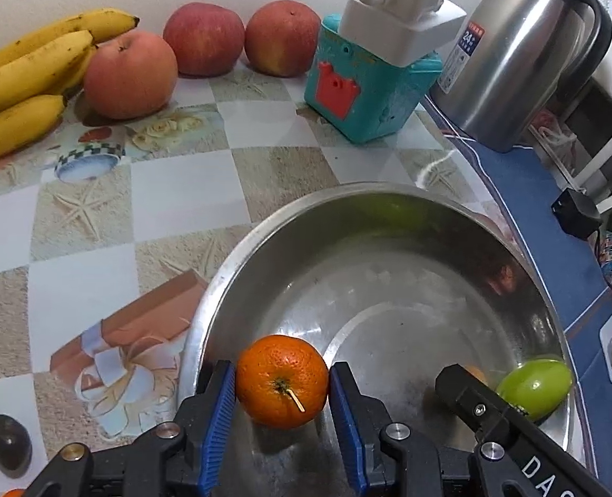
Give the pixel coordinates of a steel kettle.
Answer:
(526, 46)

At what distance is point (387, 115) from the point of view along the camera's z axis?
8.62 inches

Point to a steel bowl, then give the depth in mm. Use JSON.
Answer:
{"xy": [326, 196], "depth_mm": 161}

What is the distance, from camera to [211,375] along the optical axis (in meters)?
0.111

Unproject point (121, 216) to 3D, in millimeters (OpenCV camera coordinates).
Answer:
(-102, -20, 159)

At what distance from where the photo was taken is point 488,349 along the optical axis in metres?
0.176

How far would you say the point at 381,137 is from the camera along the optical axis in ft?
0.841

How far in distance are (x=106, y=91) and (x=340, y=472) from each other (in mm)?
262

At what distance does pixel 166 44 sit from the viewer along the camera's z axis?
18.0cm

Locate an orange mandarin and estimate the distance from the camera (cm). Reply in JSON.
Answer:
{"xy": [282, 388], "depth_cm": 10.2}

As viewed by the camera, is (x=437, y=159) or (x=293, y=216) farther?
(x=437, y=159)

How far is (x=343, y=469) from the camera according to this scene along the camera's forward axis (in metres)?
0.124

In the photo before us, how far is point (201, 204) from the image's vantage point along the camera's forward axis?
0.176 meters

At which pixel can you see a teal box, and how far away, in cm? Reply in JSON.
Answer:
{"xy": [371, 82], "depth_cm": 19.3}

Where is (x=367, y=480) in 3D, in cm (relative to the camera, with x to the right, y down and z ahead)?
(1.5, 5.2, 5.9)

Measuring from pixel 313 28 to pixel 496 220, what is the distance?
8.95 inches

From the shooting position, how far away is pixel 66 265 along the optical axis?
0.136m

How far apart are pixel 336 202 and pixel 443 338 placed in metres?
0.100

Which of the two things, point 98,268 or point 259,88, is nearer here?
point 98,268

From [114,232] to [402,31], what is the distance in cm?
19.2

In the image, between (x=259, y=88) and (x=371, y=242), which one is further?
(x=259, y=88)
